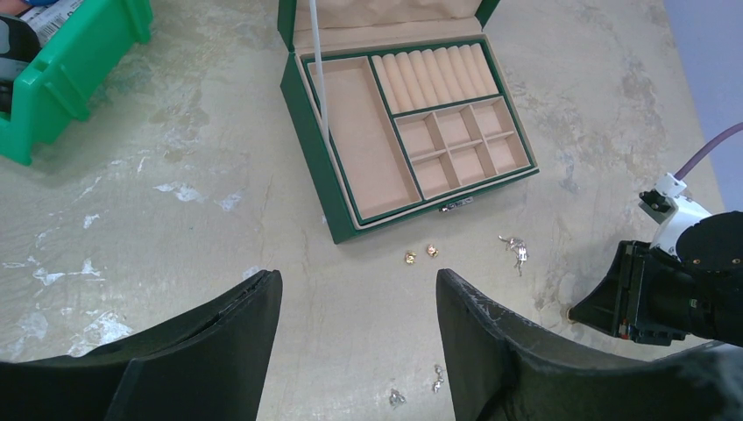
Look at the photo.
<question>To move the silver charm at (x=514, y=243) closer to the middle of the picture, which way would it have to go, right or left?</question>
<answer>left</answer>
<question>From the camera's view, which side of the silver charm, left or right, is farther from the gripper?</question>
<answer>right</answer>
